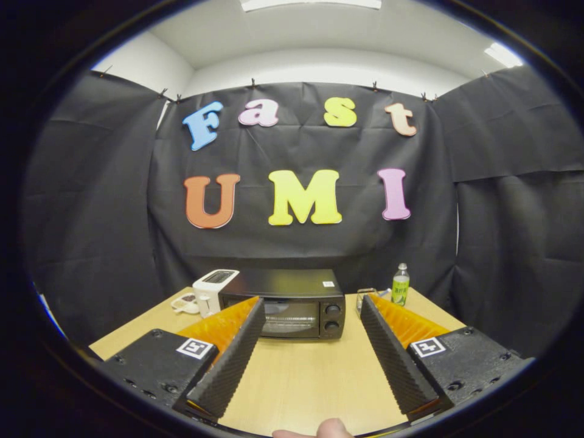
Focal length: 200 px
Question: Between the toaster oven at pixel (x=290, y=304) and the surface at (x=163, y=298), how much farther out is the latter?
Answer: 0.453m.

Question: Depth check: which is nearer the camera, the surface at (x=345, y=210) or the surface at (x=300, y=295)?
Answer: The surface at (x=300, y=295).

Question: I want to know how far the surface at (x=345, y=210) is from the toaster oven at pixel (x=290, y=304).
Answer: 0.621m.

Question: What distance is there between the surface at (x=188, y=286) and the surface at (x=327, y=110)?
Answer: 1.401m.

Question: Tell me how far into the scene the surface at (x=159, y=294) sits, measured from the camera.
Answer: 0.889m.

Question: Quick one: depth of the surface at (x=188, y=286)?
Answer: 0.960m.

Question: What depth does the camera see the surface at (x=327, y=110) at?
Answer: 0.993m.

